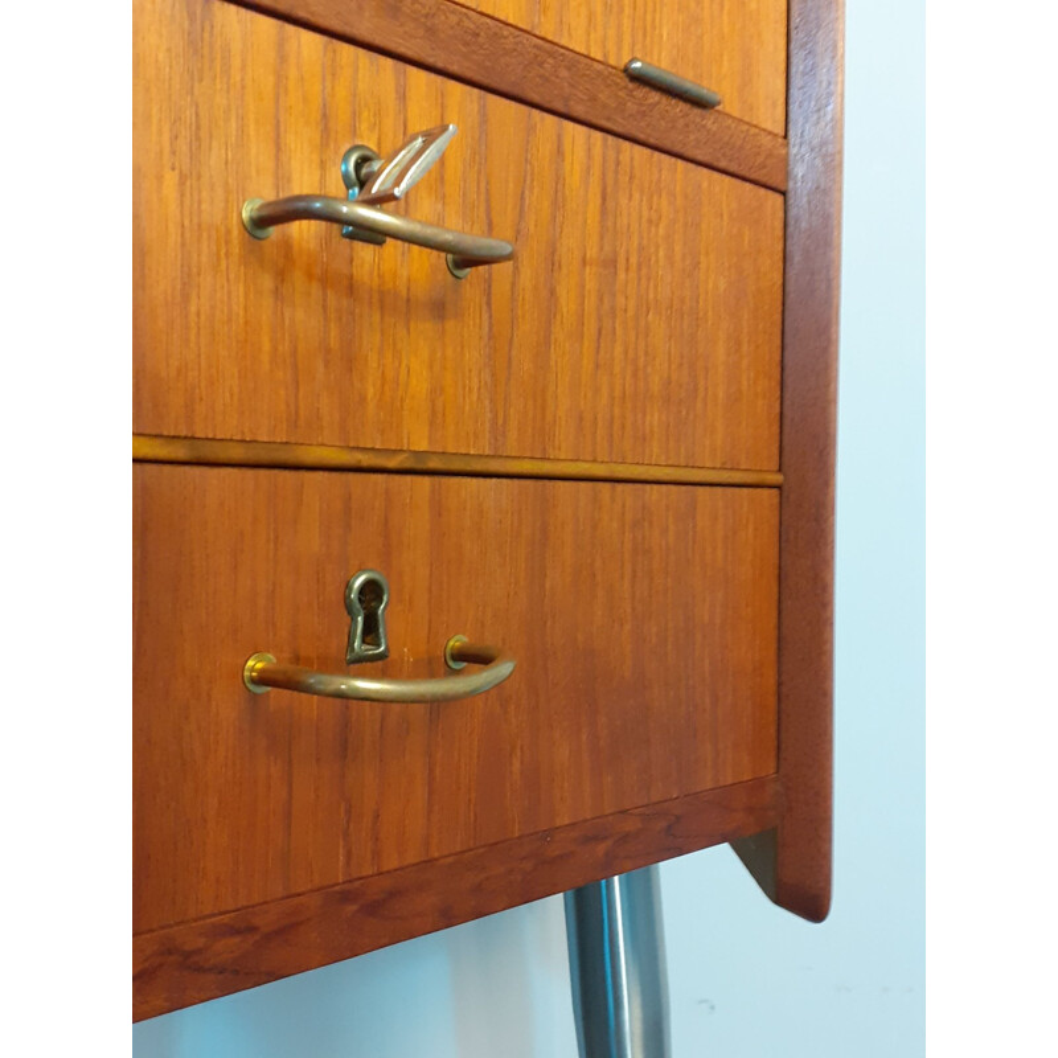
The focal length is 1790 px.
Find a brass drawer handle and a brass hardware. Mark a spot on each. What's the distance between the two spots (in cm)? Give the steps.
Brass drawer handle: pixel (374, 193), depth ~ 51.6 cm
Brass hardware: pixel (374, 650), depth ~ 54.1 cm
Gap in the image plane ~ 13.4 cm
Depth gap = 54.1 - 51.6 = 2.5 cm
Distance = sqrt(gap in the image plane**2 + depth gap**2) = sqrt(13.4**2 + 2.5**2) = 13.6 cm
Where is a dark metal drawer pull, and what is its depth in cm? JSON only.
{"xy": [671, 83], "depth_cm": 64.3}
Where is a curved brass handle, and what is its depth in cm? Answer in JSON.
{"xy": [374, 224], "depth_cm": 50.7}
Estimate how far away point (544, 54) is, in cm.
59.4
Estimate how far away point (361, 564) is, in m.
0.542
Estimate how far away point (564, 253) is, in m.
0.608
